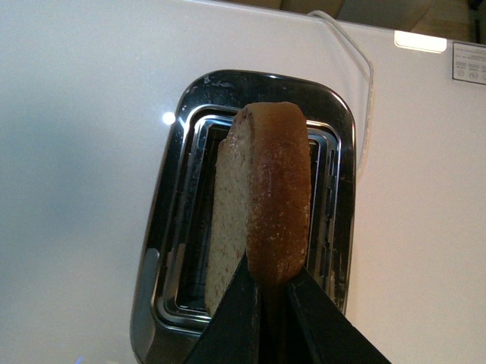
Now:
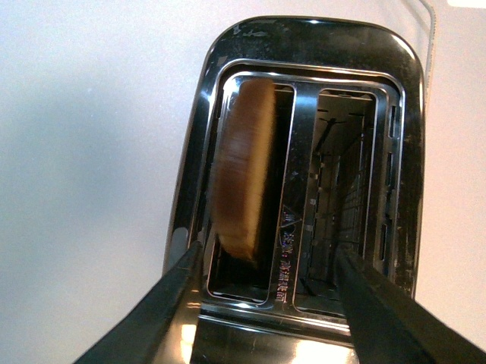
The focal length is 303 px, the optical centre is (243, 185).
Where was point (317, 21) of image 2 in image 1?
[274, 76]
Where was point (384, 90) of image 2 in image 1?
[325, 137]
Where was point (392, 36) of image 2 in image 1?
[332, 94]
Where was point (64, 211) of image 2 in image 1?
[30, 229]
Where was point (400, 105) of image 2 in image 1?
[337, 149]
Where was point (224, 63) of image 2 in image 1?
[195, 107]
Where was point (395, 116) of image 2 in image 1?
[333, 158]
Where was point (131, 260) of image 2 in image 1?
[98, 278]
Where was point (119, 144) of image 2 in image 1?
[90, 165]
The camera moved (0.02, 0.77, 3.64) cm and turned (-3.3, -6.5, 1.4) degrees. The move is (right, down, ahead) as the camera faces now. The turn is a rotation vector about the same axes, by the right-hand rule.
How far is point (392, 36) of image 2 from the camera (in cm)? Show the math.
Match in image 1: (332, 94)
Lens distortion: small
Corrected for the turn = (332, 94) rotated by (3.3, 6.5, -1.4) degrees = (370, 68)
Parallax in y = 68 - 36 = 32 px
Pixels from centre = 68 - 185 = -117 px
Depth = (focal length × move down - pixels from centre × move ahead) / parallax = (303 × 0.77 - (-117) × 3.64) / 32 = (233.31 - (-425.88)) / 32 = 659.19 / 32 = 20.6 cm
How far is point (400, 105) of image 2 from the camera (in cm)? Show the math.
Match in image 1: (337, 149)
Lens distortion: small
Corrected for the turn = (337, 149) rotated by (3.3, 6.5, -1.4) degrees = (376, 126)
Parallax in x = 376 - 400 = -24 px
Pixels from centre = 376 - 243 = 133 px
Depth = (focal length × move right - pixels from centre × move ahead) / parallax = (303 × 0.02 - 133 × 3.64) / (-24) = (6.06 - 484.12) / (-24) = -478.06 / (-24) = 19.9 cm
